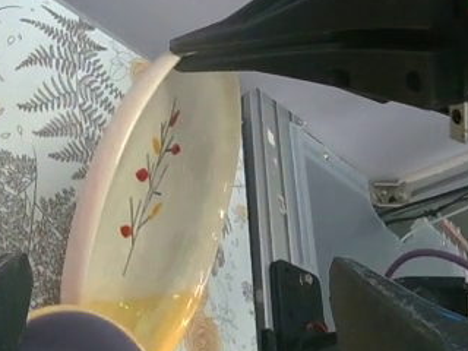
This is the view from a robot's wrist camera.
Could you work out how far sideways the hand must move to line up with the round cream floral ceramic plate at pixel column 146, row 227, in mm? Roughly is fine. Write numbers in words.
Left by eighteen millimetres.
